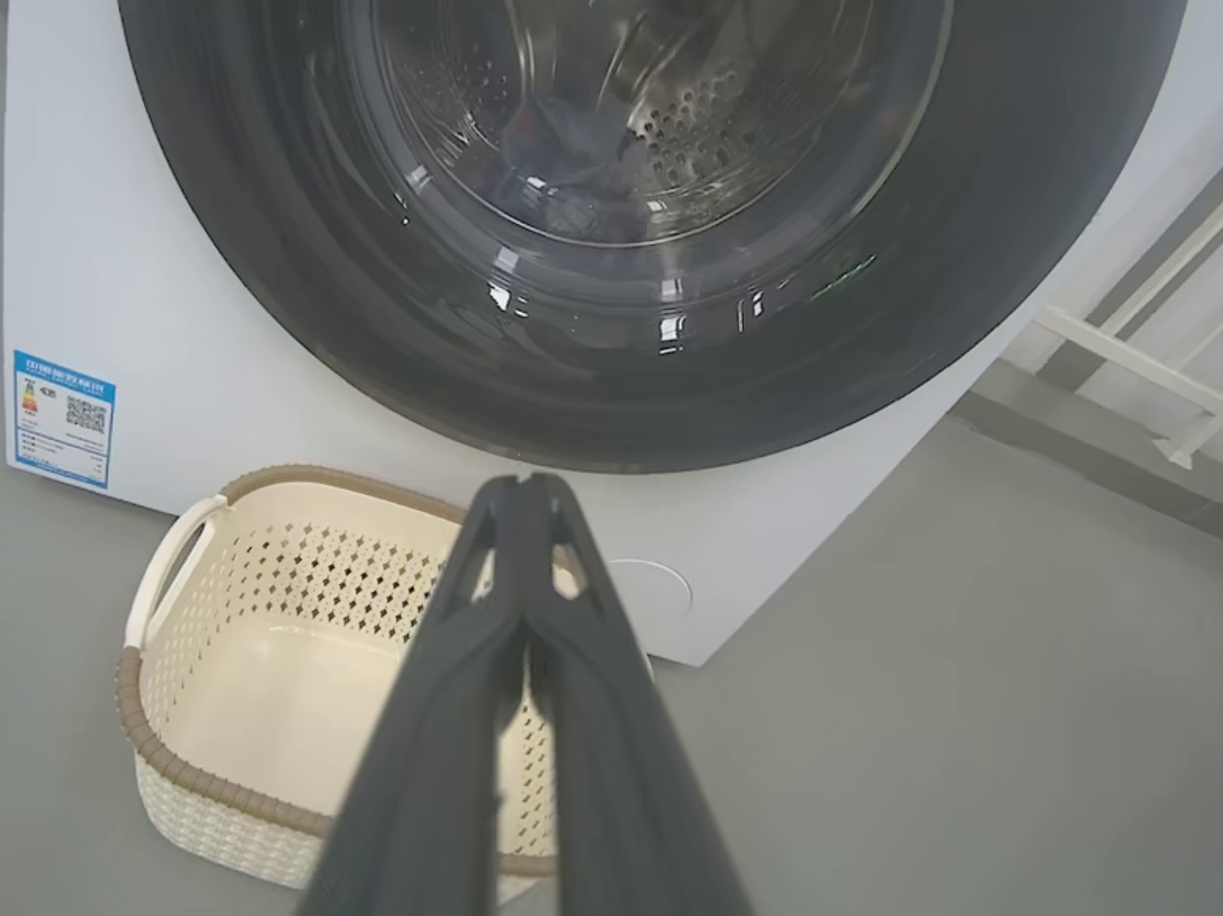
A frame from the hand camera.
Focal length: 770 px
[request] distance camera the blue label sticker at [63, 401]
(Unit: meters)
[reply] 0.514 m
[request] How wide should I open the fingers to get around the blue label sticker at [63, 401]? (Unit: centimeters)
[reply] 6.9 cm
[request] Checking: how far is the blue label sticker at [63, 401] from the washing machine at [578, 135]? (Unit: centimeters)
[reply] 38.9 cm
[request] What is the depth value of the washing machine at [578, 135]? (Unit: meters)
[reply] 0.427 m
